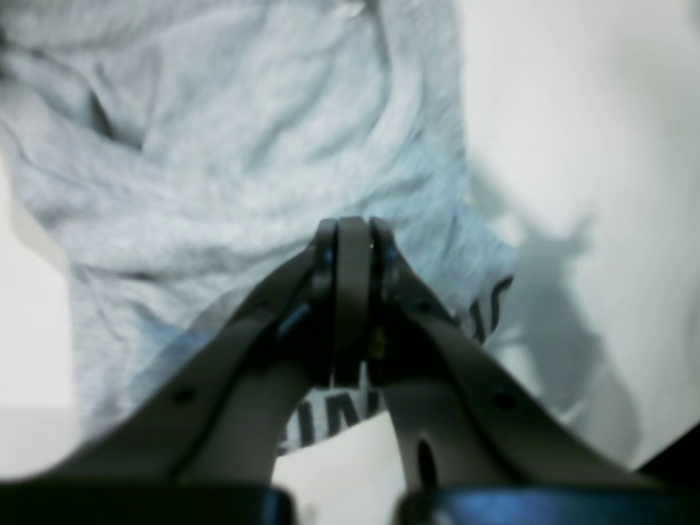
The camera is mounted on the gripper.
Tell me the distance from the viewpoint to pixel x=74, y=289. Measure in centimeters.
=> 17.5 cm
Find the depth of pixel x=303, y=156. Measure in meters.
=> 0.208 m
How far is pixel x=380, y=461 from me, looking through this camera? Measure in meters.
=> 0.235 m
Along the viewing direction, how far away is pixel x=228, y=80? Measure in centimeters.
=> 19.2 cm
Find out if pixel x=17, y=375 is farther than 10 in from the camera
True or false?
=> false
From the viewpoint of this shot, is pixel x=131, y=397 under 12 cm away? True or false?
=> false
